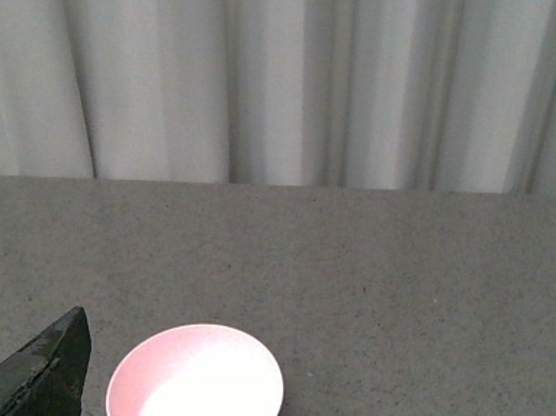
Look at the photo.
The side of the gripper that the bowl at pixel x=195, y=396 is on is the left.
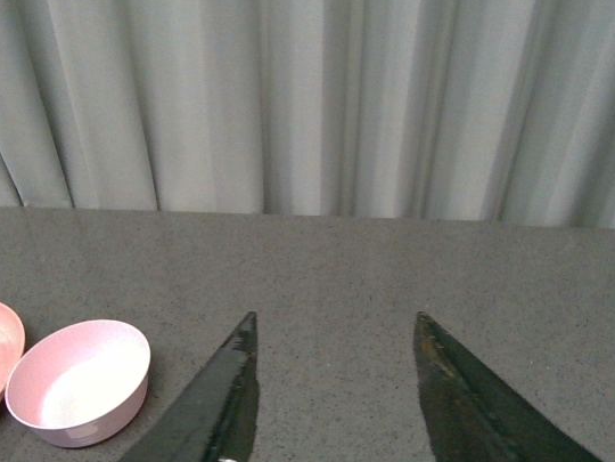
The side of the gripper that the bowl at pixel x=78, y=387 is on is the left.
